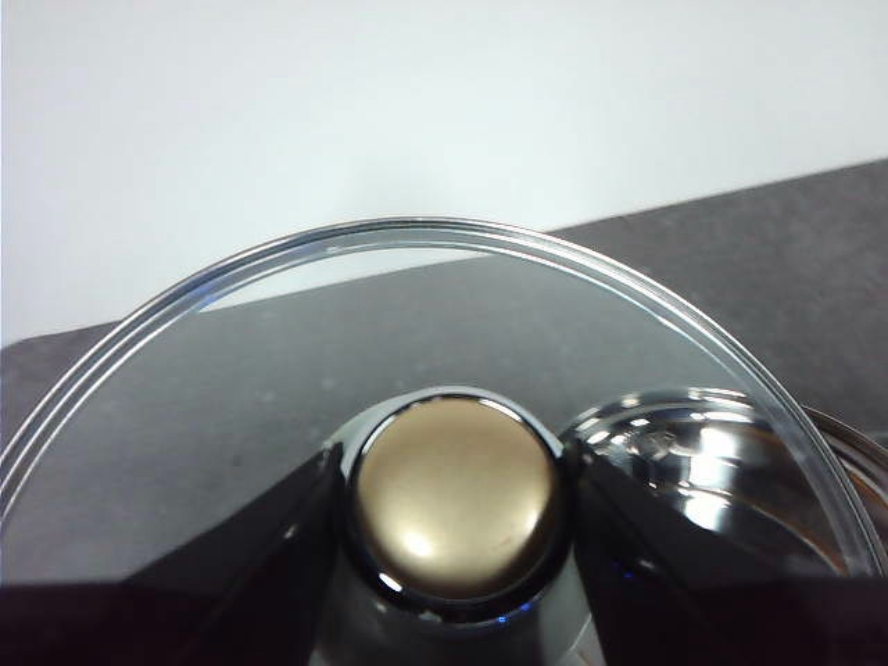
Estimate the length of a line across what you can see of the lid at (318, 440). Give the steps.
Physical span ≈ 20.1 cm
Edge pixels: (11, 442), (820, 437)
Span in pixels = √((820 − 11)² + (442 − 437)²) = 809 px
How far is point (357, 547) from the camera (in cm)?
10.2
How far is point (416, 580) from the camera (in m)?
0.098
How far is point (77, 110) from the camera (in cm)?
68.6
